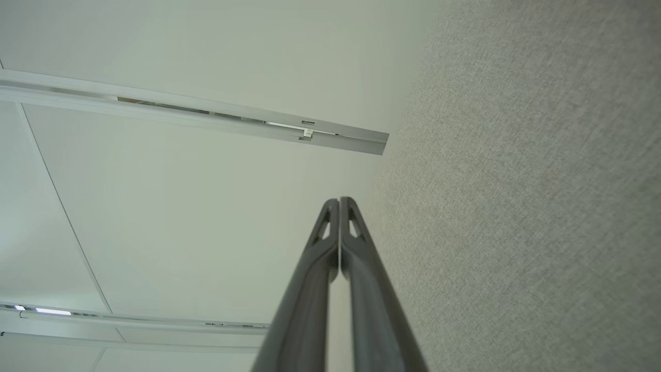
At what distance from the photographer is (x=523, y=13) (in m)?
0.169

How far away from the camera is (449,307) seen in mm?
202

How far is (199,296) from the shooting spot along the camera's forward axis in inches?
43.55

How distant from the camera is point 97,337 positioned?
3.833ft

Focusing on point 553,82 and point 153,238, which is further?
point 153,238

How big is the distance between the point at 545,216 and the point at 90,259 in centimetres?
129.8

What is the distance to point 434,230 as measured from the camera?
235 millimetres

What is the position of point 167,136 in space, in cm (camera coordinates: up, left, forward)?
(13.7, 46.1, 71.6)

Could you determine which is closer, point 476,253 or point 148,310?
point 476,253

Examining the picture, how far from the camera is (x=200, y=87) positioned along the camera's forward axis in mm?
644

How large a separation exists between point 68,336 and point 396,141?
1.737 metres

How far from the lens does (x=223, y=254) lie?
3.200 ft

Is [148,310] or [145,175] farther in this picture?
[148,310]

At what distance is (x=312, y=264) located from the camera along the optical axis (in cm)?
7.4

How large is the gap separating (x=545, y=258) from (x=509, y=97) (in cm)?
10.7

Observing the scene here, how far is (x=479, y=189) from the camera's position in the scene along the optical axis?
18.8 centimetres

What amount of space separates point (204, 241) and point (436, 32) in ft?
3.120

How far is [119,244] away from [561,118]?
1.201 metres

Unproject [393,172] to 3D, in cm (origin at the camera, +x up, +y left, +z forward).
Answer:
(1.7, -8.9, 35.2)

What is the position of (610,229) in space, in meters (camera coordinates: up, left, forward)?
(-0.020, -0.127, 0.109)

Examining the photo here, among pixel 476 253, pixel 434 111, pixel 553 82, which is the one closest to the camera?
pixel 553 82

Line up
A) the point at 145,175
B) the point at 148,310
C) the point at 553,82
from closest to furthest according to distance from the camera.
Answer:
the point at 553,82
the point at 145,175
the point at 148,310

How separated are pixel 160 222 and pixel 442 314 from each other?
95.7 centimetres
